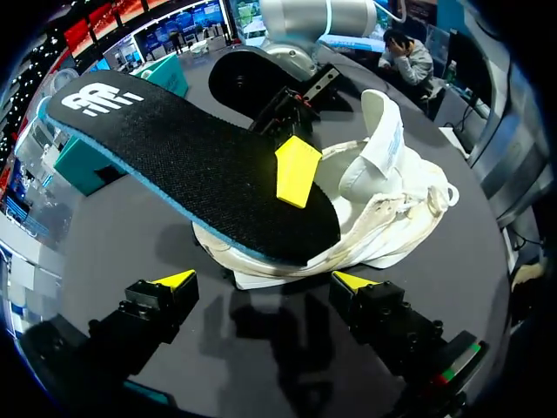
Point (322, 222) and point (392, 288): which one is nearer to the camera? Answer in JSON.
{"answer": "point (392, 288)"}
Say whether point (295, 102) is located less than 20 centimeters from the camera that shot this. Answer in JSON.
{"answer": true}
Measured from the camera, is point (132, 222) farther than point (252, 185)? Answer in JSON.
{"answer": true}
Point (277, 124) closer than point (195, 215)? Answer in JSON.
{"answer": false}
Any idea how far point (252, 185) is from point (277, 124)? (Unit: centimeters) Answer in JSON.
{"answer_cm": 8.3}
